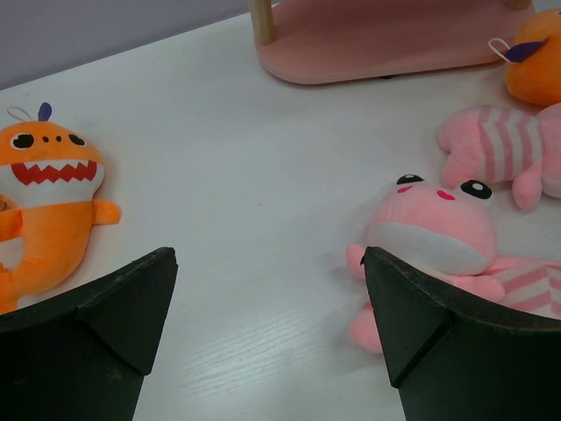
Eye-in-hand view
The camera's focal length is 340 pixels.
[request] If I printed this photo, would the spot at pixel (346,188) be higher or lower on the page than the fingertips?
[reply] In the photo, the spot at pixel (346,188) appears higher than the fingertips.
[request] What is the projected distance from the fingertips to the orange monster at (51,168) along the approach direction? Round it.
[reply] The orange monster at (51,168): 8 inches.
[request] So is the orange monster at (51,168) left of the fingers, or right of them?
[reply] Hmm, left.
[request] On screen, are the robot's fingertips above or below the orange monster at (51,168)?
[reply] The robot's fingertips appear below the orange monster at (51,168) in the picture.
